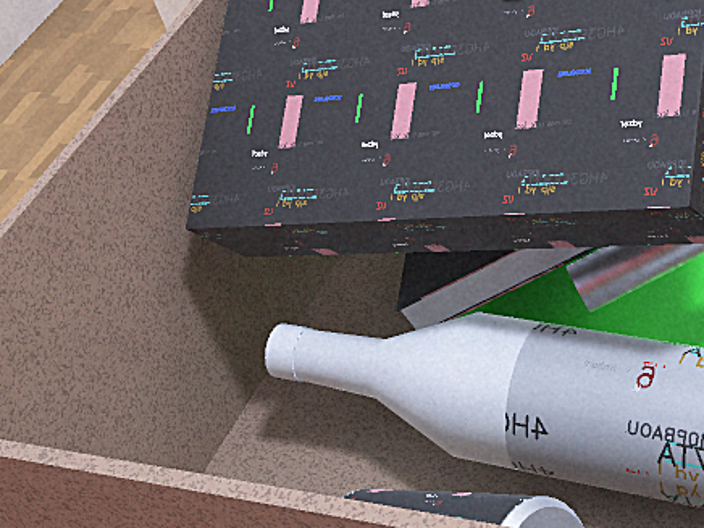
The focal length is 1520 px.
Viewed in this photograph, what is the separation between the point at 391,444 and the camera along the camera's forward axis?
85.3cm

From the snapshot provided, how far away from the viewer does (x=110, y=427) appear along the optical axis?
80.8cm

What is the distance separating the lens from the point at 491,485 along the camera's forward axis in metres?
0.808

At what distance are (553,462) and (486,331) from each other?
0.239 ft

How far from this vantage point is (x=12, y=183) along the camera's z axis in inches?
101.89

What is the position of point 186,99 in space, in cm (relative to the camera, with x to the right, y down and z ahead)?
(-9.2, -9.1, 84.5)

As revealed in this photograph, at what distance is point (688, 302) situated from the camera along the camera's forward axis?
86.3 centimetres

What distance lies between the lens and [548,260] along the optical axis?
81.5 centimetres

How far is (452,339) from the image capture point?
0.766 meters

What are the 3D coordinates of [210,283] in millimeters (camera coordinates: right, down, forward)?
(-81, 11, 876)

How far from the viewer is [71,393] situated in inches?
30.67

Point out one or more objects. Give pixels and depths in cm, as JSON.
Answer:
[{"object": "box", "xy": [490, 55], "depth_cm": 73.3}, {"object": "bottle", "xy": [564, 401], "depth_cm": 72.9}]

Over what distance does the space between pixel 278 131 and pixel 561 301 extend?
0.688 ft

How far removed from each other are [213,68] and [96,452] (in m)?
0.227
